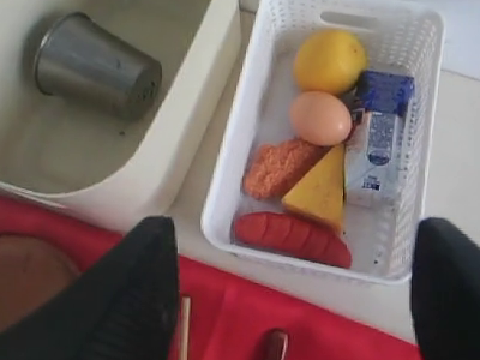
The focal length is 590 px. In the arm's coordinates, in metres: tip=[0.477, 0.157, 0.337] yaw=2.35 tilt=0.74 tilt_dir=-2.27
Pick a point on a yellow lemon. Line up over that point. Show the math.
Yellow lemon: at (331, 59)
Going straight down, the gripper lands at: (324, 312)
Gap right in the image ≈ 0.009 m
Gap up in the image ≈ 0.194 m
Image right, in the arm's axes = (cos(yaw), sin(yaw)) = (cos(2.35), sin(2.35)) = (-0.703, 0.711)
Image up, in the arm's axes = (-sin(yaw), cos(yaw)) = (-0.711, -0.703)
Move = gap right * image right + gap up * image up = 0.009 * (-0.703, 0.711) + 0.194 * (-0.711, -0.703) = (-0.144, -0.130) m
Goal = tip + move = (0.477, 0.157) + (-0.144, -0.130) = (0.333, 0.027) m
Distance to move = sqrt((-0.144)^2 + (-0.130)^2) = 0.194 m
Lined up to begin with (within 0.02 m)? 0.194 >= 0.02, so no
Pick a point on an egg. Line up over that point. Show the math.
Egg: at (321, 118)
Going straight down, the gripper lands at: (324, 312)
Gap right in the image ≈ -0.001 m
Gap up in the image ≈ 0.143 m
Image right, in the arm's axes = (cos(yaw), sin(yaw)) = (cos(2.35), sin(2.35)) = (-0.703, 0.711)
Image up, in the arm's axes = (-sin(yaw), cos(yaw)) = (-0.711, -0.703)
Move = gap right * image right + gap up * image up = -0.001 * (-0.703, 0.711) + 0.143 * (-0.711, -0.703) = (-0.101, -0.101) m
Goal = tip + move = (0.477, 0.157) + (-0.101, -0.101) = (0.376, 0.056) m
Distance to move = sqrt((-0.101)^2 + (-0.101)^2) = 0.143 m
Lined up to begin with (within 0.02 m)? 0.143 >= 0.02, so no
